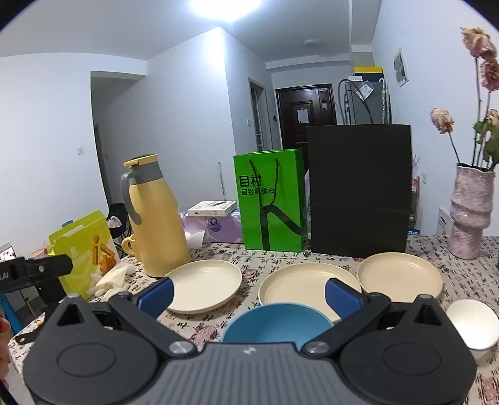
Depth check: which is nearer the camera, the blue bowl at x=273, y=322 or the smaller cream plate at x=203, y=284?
That's the blue bowl.
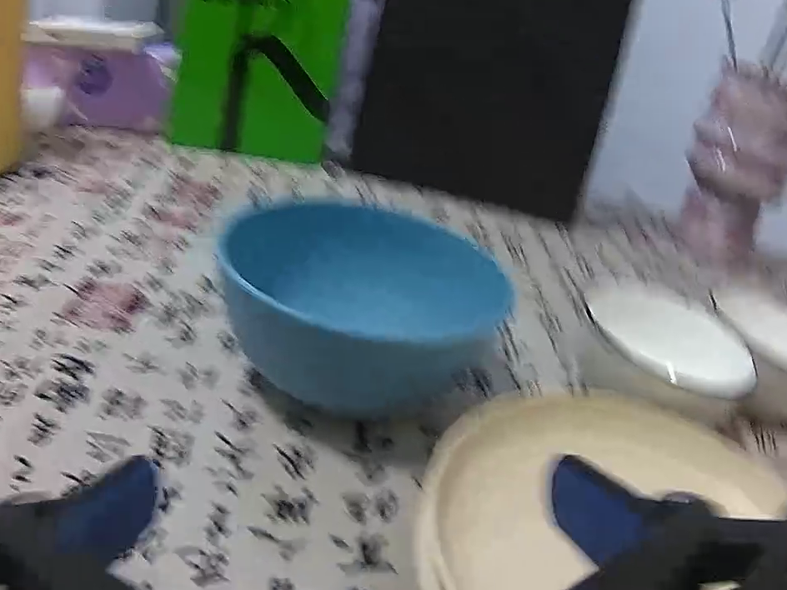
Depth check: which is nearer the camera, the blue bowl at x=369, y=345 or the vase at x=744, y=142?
That's the blue bowl.
